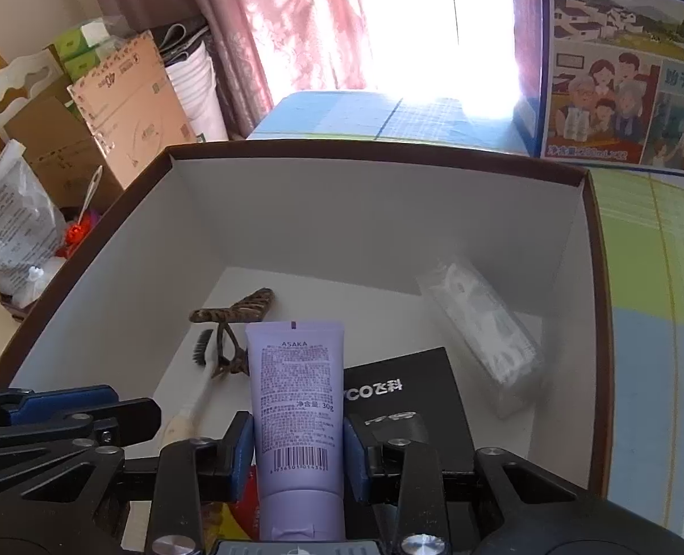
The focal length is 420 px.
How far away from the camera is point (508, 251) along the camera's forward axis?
222mm

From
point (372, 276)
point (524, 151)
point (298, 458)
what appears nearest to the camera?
point (298, 458)

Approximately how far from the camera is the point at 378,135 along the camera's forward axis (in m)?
0.427

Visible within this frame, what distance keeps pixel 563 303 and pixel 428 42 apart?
134.2 cm

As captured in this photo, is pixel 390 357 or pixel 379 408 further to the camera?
pixel 390 357

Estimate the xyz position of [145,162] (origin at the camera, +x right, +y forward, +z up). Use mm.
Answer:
(-492, 979, 306)

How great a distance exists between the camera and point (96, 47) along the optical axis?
90.3 centimetres

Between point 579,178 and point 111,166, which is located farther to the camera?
point 111,166

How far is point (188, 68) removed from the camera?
1.112m

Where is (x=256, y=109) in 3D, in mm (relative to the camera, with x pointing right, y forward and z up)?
(-291, 1422, 607)

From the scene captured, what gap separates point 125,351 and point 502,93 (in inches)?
18.74

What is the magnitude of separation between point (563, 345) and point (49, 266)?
36.45 inches

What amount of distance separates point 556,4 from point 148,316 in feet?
1.225

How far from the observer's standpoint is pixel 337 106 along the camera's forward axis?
0.484 metres

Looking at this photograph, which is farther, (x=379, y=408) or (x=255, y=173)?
(x=255, y=173)

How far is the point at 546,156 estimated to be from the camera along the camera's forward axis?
35.5 cm

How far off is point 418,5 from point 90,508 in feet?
4.848

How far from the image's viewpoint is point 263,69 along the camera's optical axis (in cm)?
132.3

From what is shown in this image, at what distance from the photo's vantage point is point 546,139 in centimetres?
34.0

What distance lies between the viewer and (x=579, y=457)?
11.5cm

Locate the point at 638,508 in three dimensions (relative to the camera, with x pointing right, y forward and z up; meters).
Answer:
(0.171, 0.168, -0.120)

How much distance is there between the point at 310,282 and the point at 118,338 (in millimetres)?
137

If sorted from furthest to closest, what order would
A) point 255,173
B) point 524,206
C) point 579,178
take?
1. point 255,173
2. point 524,206
3. point 579,178
